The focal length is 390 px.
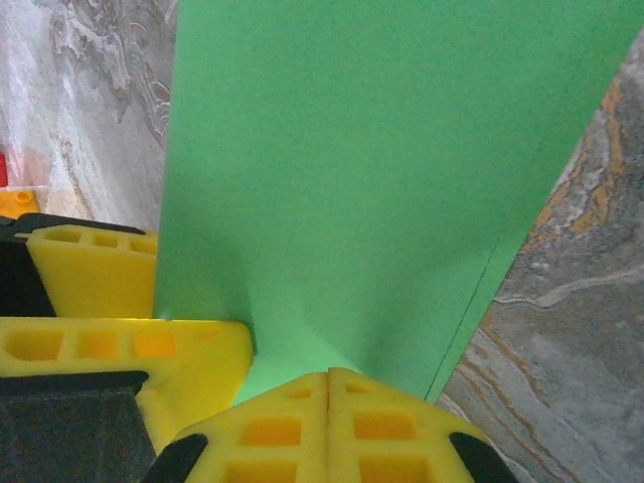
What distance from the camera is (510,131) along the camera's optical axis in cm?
7.1

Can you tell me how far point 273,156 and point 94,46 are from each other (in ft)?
0.474

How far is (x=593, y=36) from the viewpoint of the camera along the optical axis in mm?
61

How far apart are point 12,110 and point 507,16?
36.6cm

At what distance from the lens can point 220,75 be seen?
10.6 centimetres

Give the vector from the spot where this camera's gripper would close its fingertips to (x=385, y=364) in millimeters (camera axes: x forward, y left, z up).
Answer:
(3, -14, 5)

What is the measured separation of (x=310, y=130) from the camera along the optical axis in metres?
0.095

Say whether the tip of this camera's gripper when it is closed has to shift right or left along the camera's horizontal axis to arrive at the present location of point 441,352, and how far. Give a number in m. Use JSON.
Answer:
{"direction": "right", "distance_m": 0.025}

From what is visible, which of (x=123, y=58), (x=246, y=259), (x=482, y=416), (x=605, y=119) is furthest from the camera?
(x=123, y=58)

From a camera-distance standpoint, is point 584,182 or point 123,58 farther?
point 123,58

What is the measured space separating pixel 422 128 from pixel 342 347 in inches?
2.29

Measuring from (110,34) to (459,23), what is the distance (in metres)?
0.163

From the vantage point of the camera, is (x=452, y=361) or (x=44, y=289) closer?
(x=452, y=361)

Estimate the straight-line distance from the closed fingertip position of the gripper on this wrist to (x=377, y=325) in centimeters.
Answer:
2.0

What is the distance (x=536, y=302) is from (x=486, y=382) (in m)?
0.021

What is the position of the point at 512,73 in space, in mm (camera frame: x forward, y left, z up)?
(69, -33, 30)

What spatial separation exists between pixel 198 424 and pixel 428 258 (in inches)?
2.17

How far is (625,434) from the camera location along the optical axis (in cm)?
6.6

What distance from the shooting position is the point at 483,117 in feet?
0.239

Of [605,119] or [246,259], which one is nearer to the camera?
[605,119]

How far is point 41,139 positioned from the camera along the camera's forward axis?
263 mm

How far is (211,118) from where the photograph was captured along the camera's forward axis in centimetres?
11.1

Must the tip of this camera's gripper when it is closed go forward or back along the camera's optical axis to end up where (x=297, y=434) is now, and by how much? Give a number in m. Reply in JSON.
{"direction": "back", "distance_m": 0.023}

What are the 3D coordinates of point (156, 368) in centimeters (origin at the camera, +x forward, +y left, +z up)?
(8.5, 3.6, -2.8)

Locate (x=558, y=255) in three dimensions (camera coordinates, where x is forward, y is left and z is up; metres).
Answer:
(0.068, -0.041, -0.002)

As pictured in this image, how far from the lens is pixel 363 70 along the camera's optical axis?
8.5 cm

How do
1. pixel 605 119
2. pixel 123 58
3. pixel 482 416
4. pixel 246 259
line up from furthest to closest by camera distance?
pixel 123 58 → pixel 246 259 → pixel 482 416 → pixel 605 119
